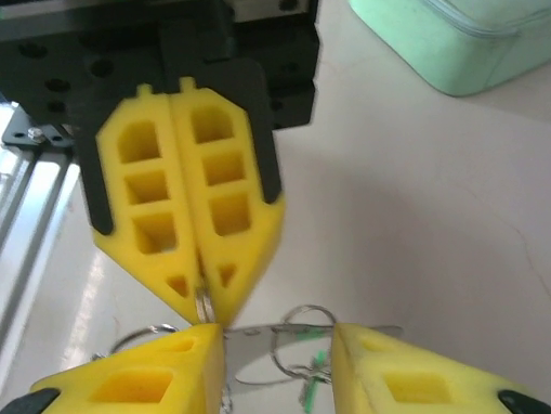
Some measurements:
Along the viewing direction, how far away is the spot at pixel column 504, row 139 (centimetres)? 45.0 cm.
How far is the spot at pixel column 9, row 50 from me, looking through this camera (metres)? 0.111 m.
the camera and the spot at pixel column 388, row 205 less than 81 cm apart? Yes.
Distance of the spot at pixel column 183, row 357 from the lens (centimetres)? 7.5 cm.
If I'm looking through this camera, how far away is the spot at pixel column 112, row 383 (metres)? 0.070 m.
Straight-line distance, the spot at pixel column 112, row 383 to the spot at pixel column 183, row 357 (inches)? 0.5 in.
